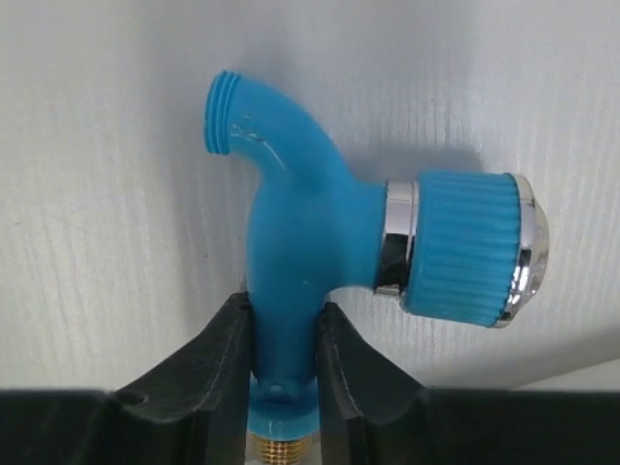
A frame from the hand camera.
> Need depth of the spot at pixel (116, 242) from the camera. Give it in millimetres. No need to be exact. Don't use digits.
one hundred forty-one millimetres
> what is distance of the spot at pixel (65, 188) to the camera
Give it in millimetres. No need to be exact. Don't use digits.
one hundred thirty-five millimetres
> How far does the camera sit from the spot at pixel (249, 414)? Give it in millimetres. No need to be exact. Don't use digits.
one hundred thirty-six millimetres
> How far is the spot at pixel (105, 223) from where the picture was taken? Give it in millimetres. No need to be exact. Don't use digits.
one hundred thirty-nine millimetres
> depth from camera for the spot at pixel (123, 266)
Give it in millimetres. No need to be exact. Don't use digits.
one hundred forty-three millimetres
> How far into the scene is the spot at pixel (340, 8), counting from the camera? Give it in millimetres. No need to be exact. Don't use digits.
one hundred twenty-five millimetres
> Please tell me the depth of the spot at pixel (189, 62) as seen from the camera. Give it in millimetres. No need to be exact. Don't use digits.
one hundred twenty-seven millimetres
